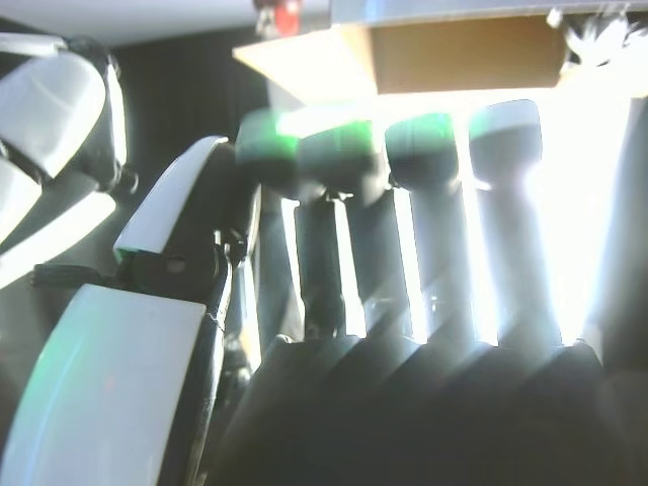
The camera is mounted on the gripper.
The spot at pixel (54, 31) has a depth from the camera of 48.7 cm.
